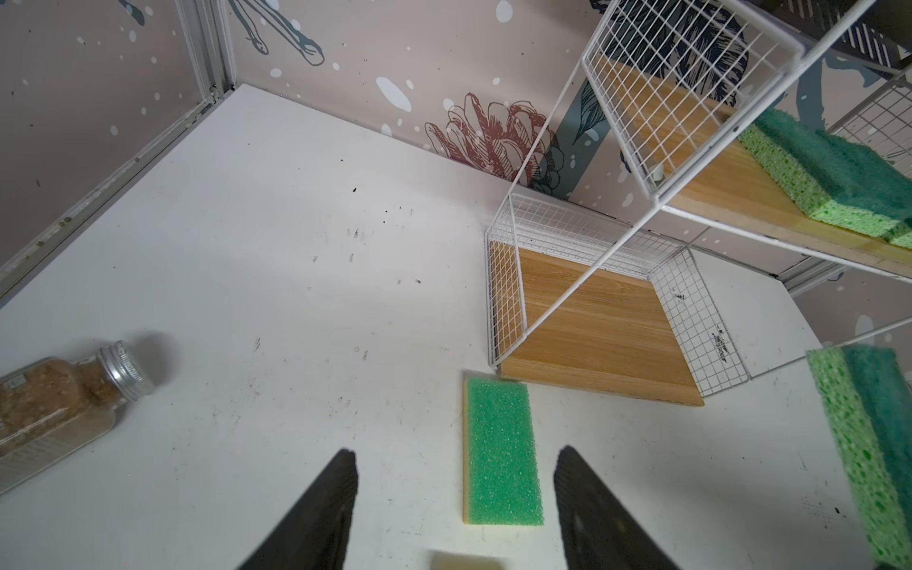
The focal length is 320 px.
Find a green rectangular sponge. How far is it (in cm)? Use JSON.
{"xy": [501, 493], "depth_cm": 27.9}
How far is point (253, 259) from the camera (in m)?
0.346
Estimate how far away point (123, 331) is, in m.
0.274
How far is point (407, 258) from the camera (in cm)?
41.3
